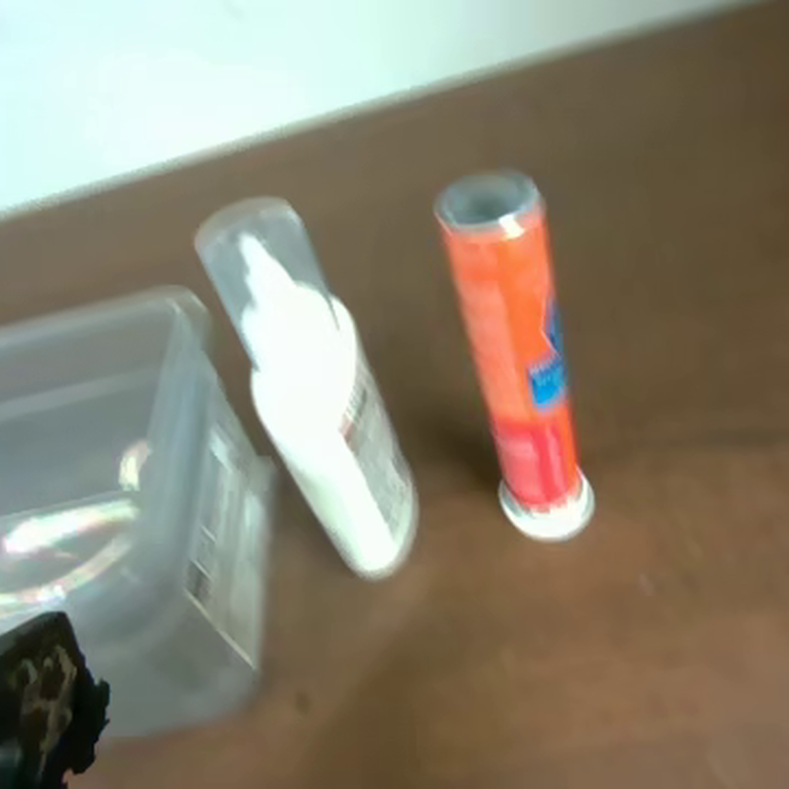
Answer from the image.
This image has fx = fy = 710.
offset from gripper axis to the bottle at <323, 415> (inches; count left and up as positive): 1.2, -1.1
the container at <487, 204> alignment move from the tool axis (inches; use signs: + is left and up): -0.7, 1.5
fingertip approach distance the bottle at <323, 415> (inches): 5.1
